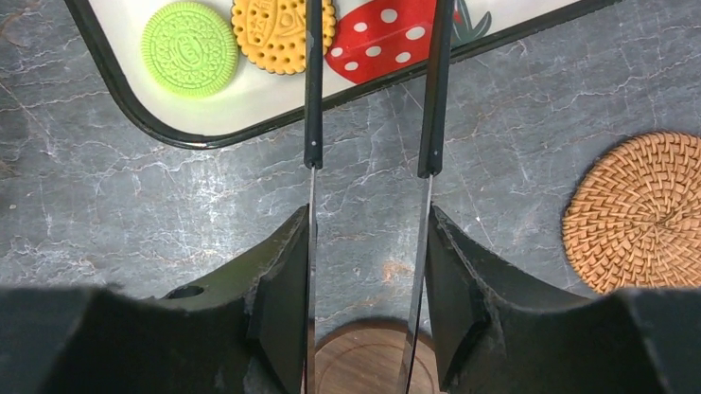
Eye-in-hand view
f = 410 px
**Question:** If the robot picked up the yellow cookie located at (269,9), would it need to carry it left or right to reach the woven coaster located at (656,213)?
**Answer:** right

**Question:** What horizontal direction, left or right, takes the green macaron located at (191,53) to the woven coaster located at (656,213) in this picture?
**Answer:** right

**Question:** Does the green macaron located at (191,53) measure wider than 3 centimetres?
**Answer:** yes

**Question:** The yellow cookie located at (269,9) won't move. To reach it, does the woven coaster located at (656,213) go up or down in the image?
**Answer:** up

